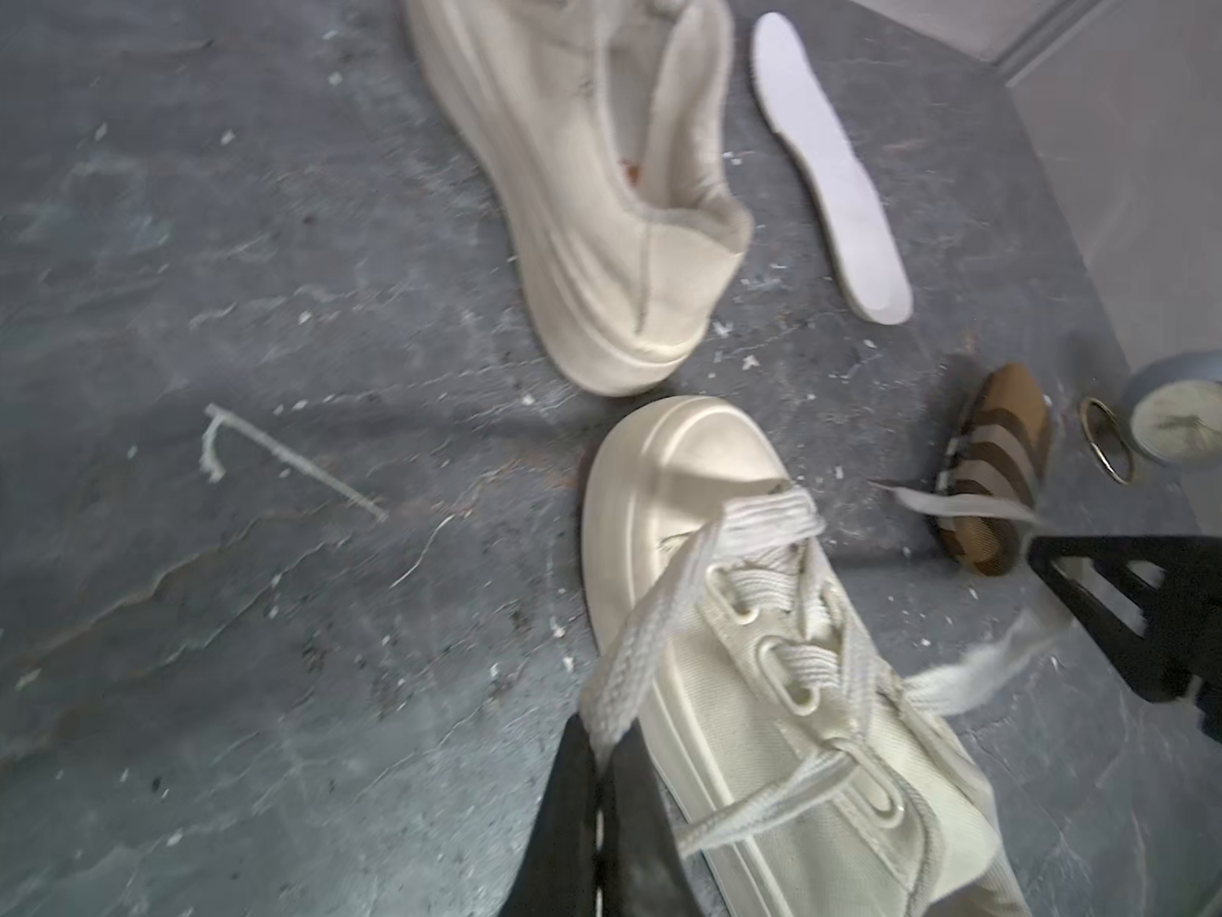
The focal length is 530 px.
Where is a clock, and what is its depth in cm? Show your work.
Location: (1187, 420)
Edge pixels: (1162, 361), (1182, 470)
Size in the image = √((1182 - 1162)² + (470 - 361)²) = 111 px
Actual size ≈ 8.4 cm
Depth = focal length · actual size / size in the image = 530 · 8.4 / 111 = 40.1 cm
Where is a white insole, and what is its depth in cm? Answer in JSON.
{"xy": [795, 103], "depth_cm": 40.2}
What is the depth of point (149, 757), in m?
0.156
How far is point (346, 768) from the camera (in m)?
0.175
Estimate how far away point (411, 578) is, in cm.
19.9
